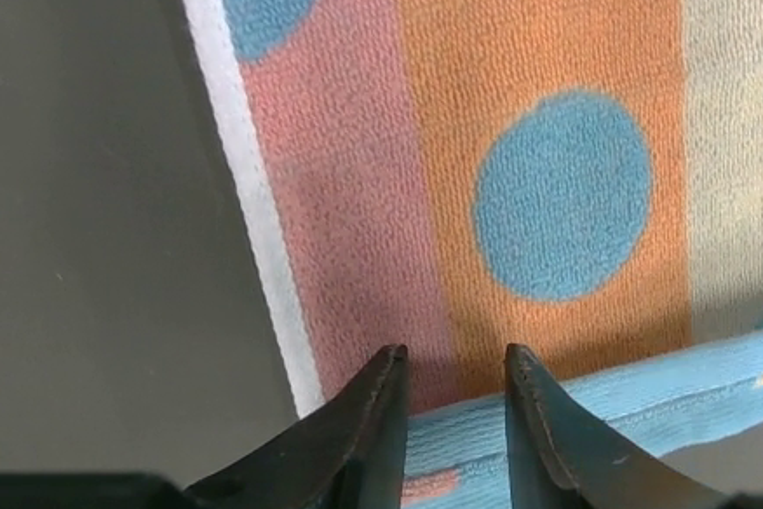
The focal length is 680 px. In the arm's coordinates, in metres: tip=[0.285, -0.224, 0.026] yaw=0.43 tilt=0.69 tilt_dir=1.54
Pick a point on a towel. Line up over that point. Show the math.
Towel: at (647, 117)
Spot straight below the gripper: (448, 356)
Gap right in the picture ≈ 0.048 m
Gap up in the picture ≈ 0.051 m
Picture right, in the arm's axes = (cos(yaw), sin(yaw)) = (cos(0.43), sin(0.43)) = (0.909, 0.417)
Picture up, in the arm's axes = (-sin(yaw), cos(yaw)) = (-0.417, 0.909)
Move = gap right · picture right + gap up · picture up = 0.048 · (0.909, 0.417) + 0.051 · (-0.417, 0.909) = (0.022, 0.066) m
New position = tip + move = (0.285, -0.224) + (0.022, 0.066) = (0.307, -0.158) m
Length of the move = √(0.022² + 0.066²) = 0.070 m
Lined up already (within 0.02 m)? 0.070 ≥ 0.02, so no
